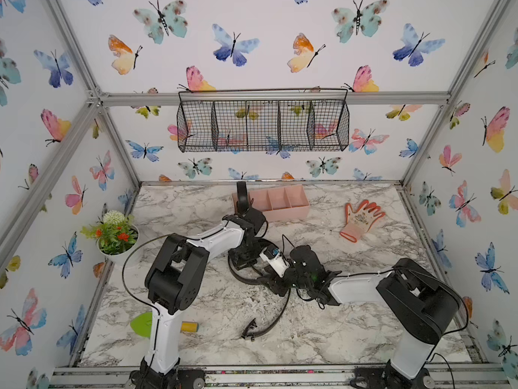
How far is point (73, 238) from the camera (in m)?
0.869
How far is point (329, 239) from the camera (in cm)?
105.8
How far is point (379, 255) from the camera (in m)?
1.012
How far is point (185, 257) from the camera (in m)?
0.583
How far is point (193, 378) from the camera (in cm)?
75.7
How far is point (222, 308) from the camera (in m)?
0.891
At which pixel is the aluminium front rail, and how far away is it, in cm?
(68, 385), 76.2 cm
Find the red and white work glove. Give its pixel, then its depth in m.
(358, 221), 1.091 m
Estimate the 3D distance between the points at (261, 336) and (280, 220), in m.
0.438
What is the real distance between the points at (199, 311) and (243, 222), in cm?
34.2
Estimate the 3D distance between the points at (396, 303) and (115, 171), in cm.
106.5
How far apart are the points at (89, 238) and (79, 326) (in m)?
0.276
